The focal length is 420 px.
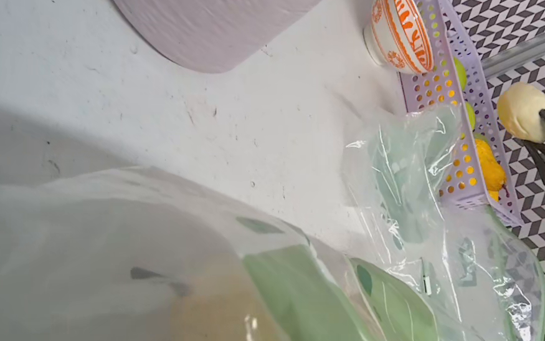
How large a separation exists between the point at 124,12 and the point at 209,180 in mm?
91

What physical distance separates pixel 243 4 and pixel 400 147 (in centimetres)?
24.3

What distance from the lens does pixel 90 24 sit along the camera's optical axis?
0.222m

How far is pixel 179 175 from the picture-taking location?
23.3cm

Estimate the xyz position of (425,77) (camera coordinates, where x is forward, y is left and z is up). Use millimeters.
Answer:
(533, -209, 117)

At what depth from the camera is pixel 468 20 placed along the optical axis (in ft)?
2.411

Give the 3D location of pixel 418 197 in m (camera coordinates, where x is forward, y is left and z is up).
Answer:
(0.405, -0.152, -0.026)

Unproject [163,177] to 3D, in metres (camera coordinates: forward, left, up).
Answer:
(0.224, 0.050, -0.004)

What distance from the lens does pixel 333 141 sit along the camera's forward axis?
1.243 feet

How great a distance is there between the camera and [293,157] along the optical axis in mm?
320

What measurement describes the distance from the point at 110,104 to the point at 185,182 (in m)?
0.049

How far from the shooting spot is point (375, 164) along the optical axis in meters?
0.411

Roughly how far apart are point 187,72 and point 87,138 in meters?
0.078

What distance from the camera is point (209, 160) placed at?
254 mm

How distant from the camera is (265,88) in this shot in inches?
12.45

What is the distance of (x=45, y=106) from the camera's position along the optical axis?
0.193 m
